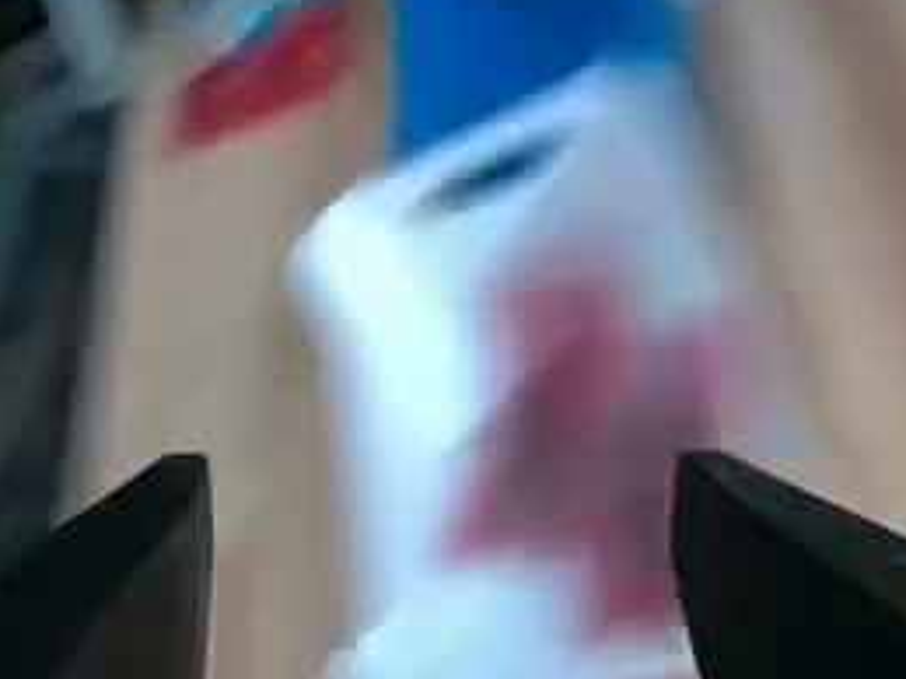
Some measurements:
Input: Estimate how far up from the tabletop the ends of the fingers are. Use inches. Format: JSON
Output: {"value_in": 10.7}
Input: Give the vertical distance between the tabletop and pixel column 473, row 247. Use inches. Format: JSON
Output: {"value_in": 1.3}
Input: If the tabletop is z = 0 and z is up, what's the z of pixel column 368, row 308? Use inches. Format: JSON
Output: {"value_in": 1.7}
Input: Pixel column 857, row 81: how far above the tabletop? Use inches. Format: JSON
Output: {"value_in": 0.0}
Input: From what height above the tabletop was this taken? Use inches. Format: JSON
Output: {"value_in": 14.4}
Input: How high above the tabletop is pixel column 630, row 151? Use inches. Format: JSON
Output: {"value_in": 2.1}
